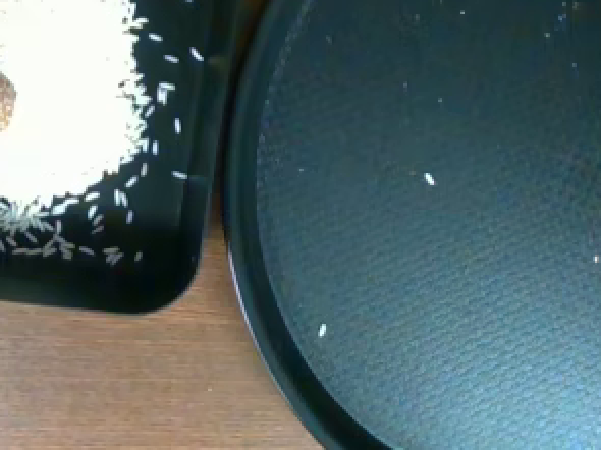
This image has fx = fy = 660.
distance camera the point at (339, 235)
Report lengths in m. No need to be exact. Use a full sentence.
Relative to the camera, the point at (339, 235) sits at a depth of 0.32m.
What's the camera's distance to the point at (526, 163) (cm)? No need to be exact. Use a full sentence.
In camera coordinates, the point at (526, 163) has a depth of 32cm.
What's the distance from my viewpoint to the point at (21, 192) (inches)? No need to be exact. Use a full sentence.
The depth of the point at (21, 192) is 11in.
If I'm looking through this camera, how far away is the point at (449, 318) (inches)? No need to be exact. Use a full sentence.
In camera coordinates, the point at (449, 318) has a depth of 13in.
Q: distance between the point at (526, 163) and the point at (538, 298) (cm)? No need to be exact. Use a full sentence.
The direct distance between the point at (526, 163) and the point at (538, 298) works out to 7cm.
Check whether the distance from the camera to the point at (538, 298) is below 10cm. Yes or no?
no
